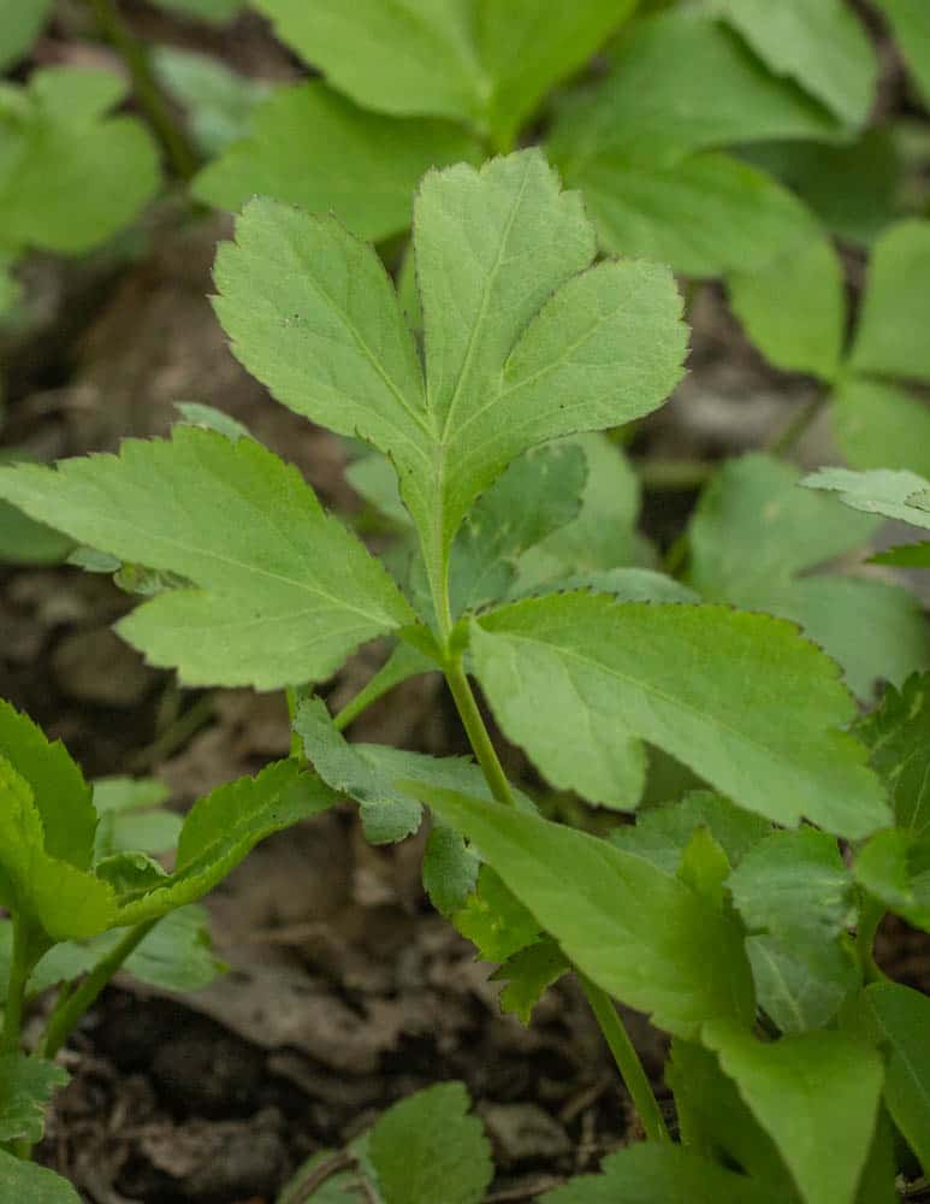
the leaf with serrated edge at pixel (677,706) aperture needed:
29 millimeters
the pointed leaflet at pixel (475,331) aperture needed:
70 millimeters
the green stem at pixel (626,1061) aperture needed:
3 millimeters
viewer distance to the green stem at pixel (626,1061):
271 millimeters
